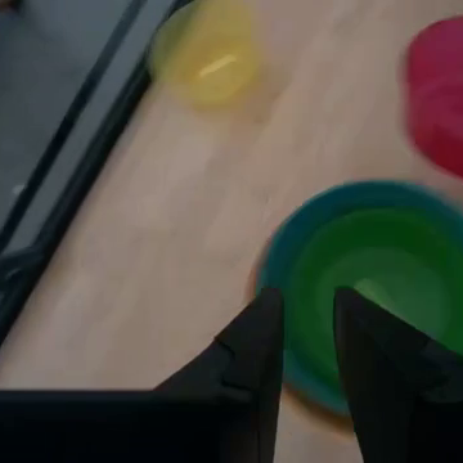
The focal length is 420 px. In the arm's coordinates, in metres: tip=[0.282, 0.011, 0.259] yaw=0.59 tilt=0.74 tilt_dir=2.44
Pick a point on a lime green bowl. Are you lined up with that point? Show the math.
Lime green bowl: at (376, 238)
Spot straight below the gripper: (366, 363)
Error right in the picture ≈ 0.017 m
Error up in the picture ≈ 0.083 m
Picture right, in the arm's axes = (cos(yaw), sin(yaw)) = (cos(0.59), sin(0.59)) = (0.831, 0.556)
Picture up, in the arm's axes = (-sin(yaw), cos(yaw)) = (-0.556, 0.831)
Move = error right × picture right + error up × picture up = 0.017 × (0.831, 0.556) + 0.083 × (-0.556, 0.831) = (-0.032, 0.078) m
Target = tip + move = (0.282, 0.011) + (-0.032, 0.078) = (0.250, 0.089) m
Distance to move = √((-0.032)² + 0.078²) = 0.084 m
Lined up (within 0.02 m)? 0.084 ≥ 0.02, so no
